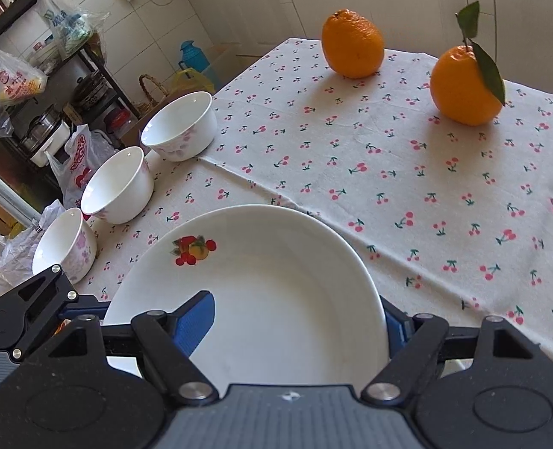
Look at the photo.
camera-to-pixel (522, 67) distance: 26 in
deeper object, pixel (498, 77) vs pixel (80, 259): Pixel (80, 259)
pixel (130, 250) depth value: 14 in
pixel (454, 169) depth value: 10 in
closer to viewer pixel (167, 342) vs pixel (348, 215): Pixel (167, 342)
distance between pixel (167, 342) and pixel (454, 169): 11 in
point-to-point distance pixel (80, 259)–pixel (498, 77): 19 in
